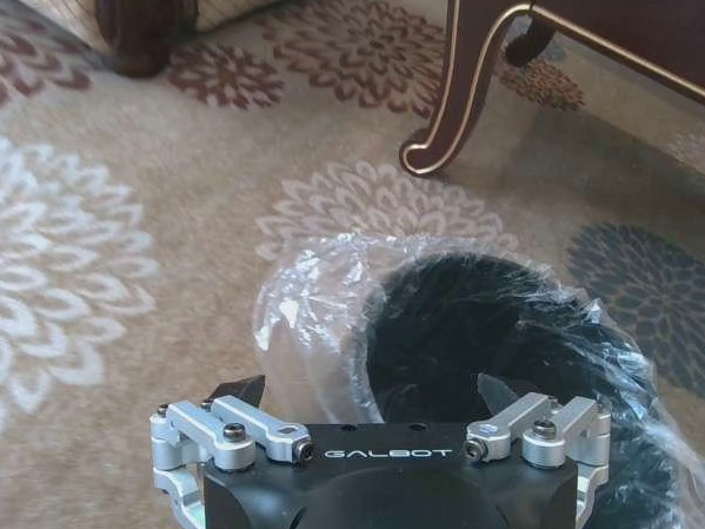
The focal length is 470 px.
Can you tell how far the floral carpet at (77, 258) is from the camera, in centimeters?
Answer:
56.8 cm
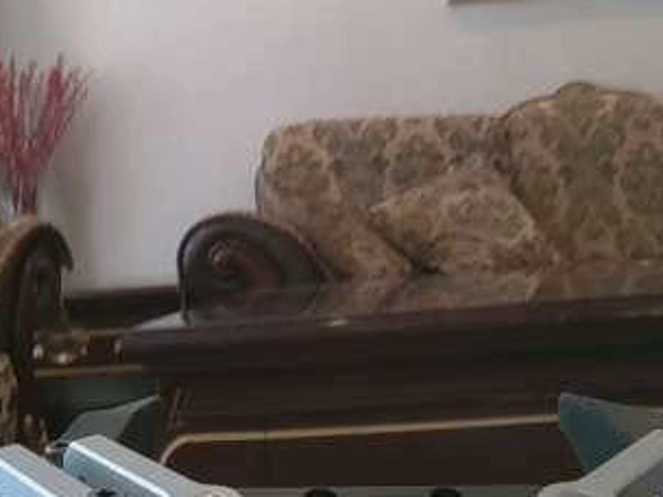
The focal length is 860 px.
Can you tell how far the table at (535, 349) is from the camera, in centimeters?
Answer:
78.1 cm
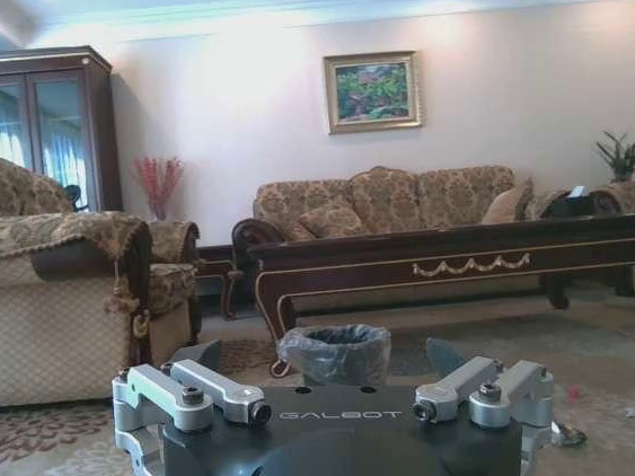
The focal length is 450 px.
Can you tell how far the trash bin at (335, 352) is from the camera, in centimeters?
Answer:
110.1 cm
